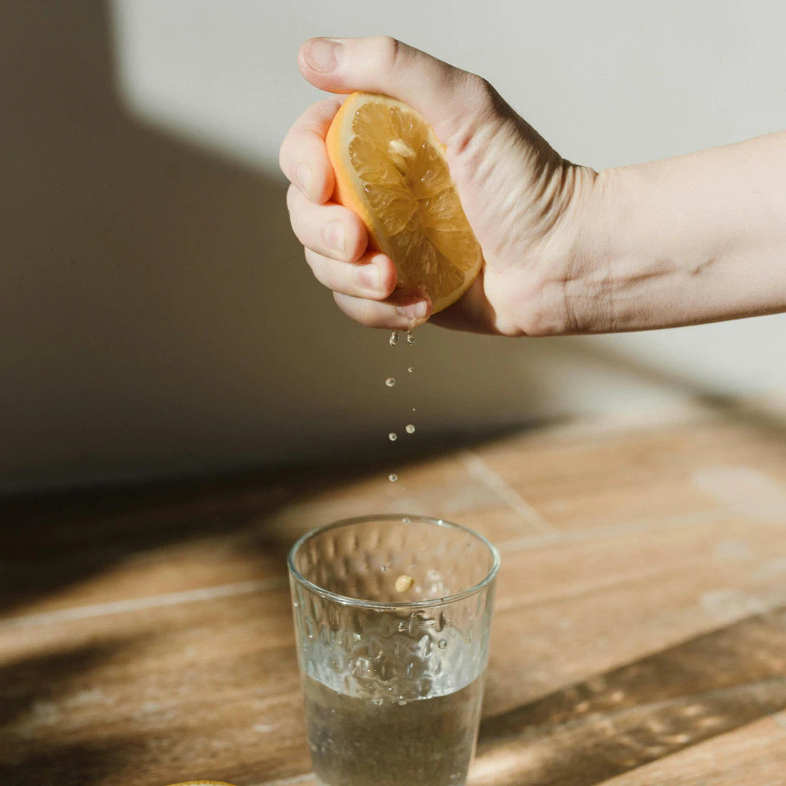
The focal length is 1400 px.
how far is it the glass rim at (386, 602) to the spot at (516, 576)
approximately 25.6 cm
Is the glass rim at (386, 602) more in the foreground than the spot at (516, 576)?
yes
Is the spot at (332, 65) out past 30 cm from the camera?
yes
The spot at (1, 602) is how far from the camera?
approximately 71.8 cm
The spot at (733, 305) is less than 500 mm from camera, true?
no
